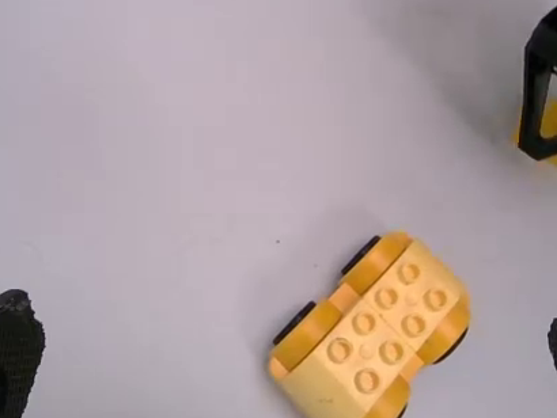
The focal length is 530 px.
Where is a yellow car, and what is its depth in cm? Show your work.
Pixel: (348, 357)
Opposite edges: (303, 413), (447, 269)
Apparent size = sqrt((447 - 303)**2 + (413 - 269)**2) = 204 px
Actual size ~ 8.9 cm
Depth = focal length * actual size / apparent size = 530 * 8.9 / 204 = 23.1 cm
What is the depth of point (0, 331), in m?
0.08
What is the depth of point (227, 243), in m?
0.27
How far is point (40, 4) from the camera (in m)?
0.32
